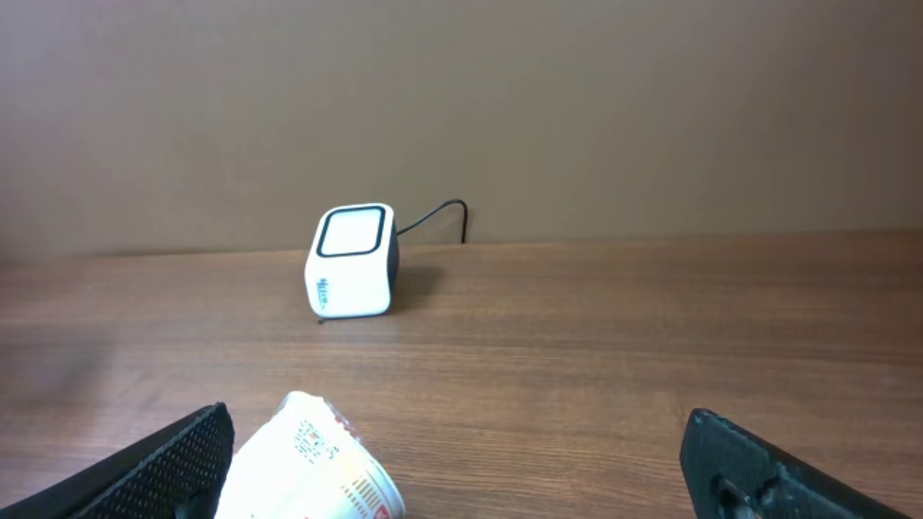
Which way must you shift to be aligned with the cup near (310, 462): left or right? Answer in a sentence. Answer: From the hand's current position, the cup near (310, 462) is to the left.
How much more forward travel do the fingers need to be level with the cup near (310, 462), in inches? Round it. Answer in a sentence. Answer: The approach-axis offset between the TCP and the cup near (310, 462) is 4 inches.
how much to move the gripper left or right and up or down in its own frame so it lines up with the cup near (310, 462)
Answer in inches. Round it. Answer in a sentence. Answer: The gripper should go 3 inches to the left and 5 inches down.
